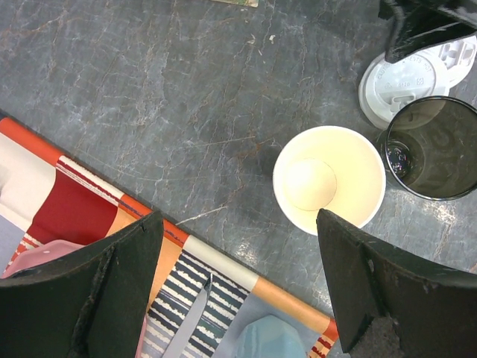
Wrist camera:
Am I closer to the black cup or to the placemat located at (54, 199)?
Answer: black cup
